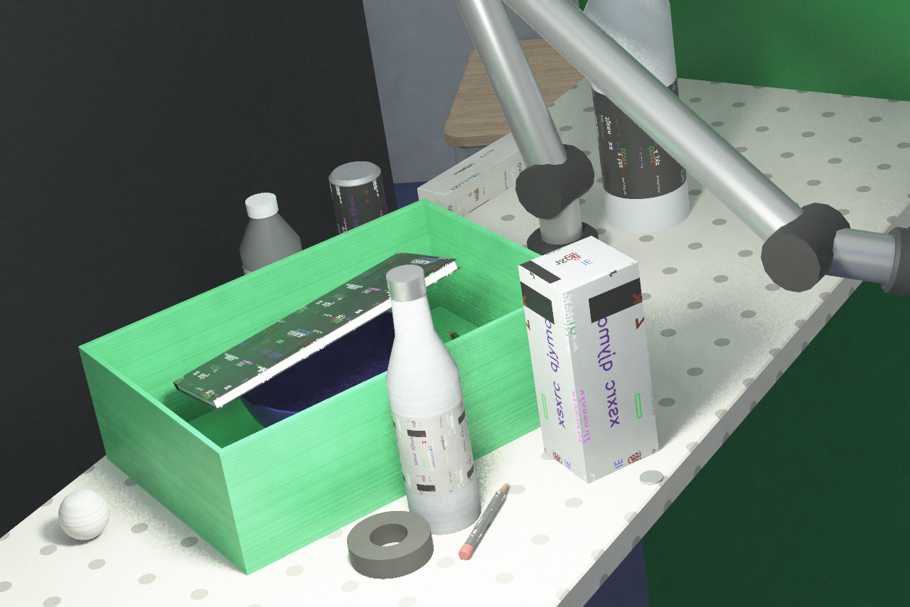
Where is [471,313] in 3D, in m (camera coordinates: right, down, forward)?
(0.016, 0.010, 1.999)

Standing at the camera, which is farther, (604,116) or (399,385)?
(604,116)

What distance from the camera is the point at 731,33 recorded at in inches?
95.20

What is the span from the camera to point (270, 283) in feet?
6.297

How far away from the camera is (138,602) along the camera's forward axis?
167.3 centimetres

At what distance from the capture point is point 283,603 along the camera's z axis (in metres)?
1.644

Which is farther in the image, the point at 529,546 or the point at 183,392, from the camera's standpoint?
the point at 183,392

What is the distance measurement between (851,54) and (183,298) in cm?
85.4

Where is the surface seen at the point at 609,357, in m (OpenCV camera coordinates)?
(0.128, 0.045, 1.697)

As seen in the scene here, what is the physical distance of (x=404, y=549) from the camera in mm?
1653

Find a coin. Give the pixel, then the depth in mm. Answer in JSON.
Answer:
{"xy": [651, 477], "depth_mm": 1726}

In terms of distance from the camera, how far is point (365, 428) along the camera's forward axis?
170.8 centimetres

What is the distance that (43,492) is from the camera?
235.4cm

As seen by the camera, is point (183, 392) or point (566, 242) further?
point (566, 242)

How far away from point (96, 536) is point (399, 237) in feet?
1.424

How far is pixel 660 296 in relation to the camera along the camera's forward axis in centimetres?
200.8

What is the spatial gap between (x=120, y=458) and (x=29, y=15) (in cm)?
60.8

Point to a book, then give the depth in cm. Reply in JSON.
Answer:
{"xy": [303, 332], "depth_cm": 177.5}

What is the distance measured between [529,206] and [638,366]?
370 mm
